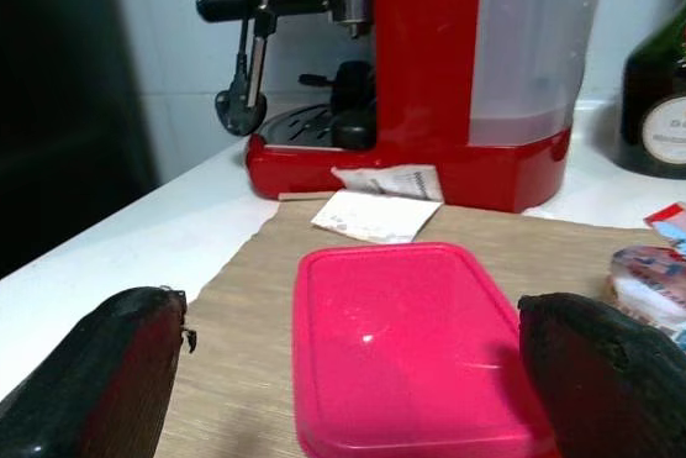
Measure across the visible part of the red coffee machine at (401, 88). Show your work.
True span: about 27.7 cm
Endpoints: (230, 88), (579, 88)
Span in the image = 579 - 230 = 349 px
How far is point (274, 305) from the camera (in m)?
0.27
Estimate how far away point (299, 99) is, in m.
0.58
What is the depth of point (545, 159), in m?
0.35
